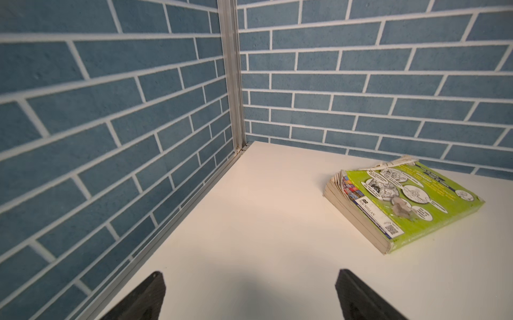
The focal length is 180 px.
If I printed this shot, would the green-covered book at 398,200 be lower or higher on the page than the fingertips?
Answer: The green-covered book at 398,200 is higher in the shot.
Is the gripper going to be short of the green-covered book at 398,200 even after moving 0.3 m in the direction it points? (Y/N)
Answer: N
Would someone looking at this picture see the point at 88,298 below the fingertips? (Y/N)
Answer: Y.
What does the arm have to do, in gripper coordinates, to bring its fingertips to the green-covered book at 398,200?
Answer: Move the gripper 0.219 m right, 0.068 m down and 0.157 m forward.
